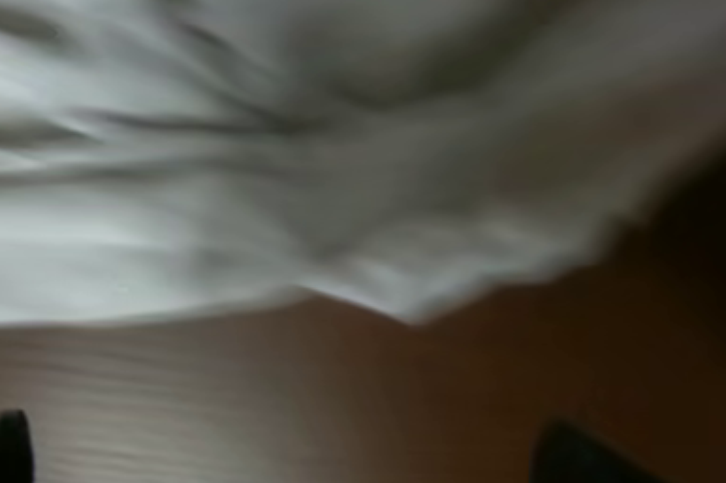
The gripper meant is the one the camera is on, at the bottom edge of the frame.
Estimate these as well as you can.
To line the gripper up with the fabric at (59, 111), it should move 64 millimetres left and 33 millimetres up.
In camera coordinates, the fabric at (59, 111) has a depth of 172 millimetres.
